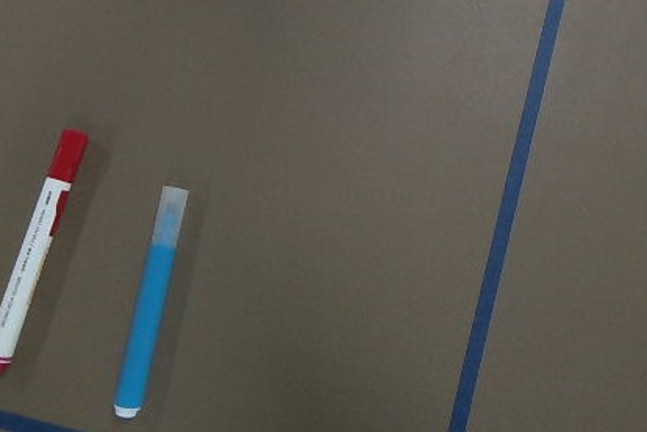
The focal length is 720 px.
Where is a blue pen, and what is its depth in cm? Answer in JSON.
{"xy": [147, 324], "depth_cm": 41.9}
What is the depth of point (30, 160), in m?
0.442
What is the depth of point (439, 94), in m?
0.461
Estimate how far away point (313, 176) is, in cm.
44.8
